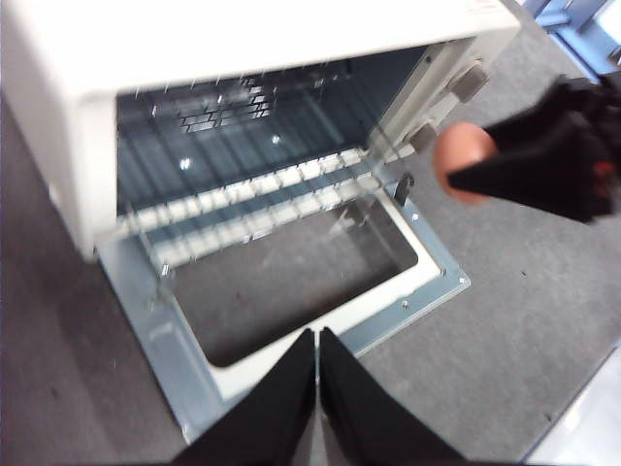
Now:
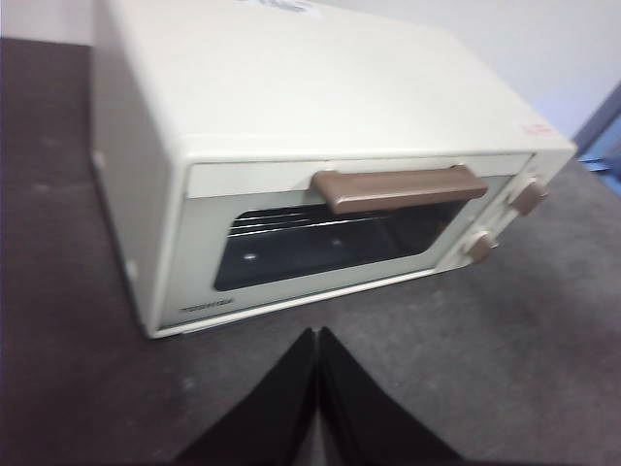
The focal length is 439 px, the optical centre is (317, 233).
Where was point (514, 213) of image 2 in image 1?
[456, 99]
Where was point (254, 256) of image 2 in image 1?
[190, 162]
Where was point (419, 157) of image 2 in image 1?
[350, 55]
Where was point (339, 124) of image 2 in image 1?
[256, 22]
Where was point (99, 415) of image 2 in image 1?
[53, 338]
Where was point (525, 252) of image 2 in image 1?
hidden
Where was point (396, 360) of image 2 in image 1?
[342, 253]
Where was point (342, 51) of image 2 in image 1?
out of view
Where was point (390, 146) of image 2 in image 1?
[316, 45]
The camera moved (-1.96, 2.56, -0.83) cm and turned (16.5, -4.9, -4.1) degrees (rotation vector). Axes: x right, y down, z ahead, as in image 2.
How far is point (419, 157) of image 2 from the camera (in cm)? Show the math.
In image 1: (350, 55)
Lens distortion: small
Without the rotation = (350, 55) rotated by (-16.5, 4.9, 4.1) degrees = (392, 193)
Shift in y = 193 - 157 = 36 px
Pixels from centre = 193 - 233 = -40 px
Depth = (focal length * move down - pixels from centre * move ahead) / shift = (439 * 2.56 - (-40) * (-0.83)) / 36 = (1123.84 - 33.2) / 36 = 1090.64 / 36 = 30.3 cm
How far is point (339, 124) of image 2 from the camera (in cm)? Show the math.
In image 1: (256, 22)
Lens distortion: small
Without the rotation = (256, 22) rotated by (-16.5, 4.9, 4.1) degrees = (307, 161)
Shift in y = 161 - 124 = 37 px
Pixels from centre = 161 - 233 = -72 px
Depth = (focal length * move down - pixels from centre * move ahead) / shift = (439 * 2.56 - (-72) * (-0.83)) / 37 = (1123.84 - 59.76) / 37 = 1064.08 / 37 = 28.8 cm
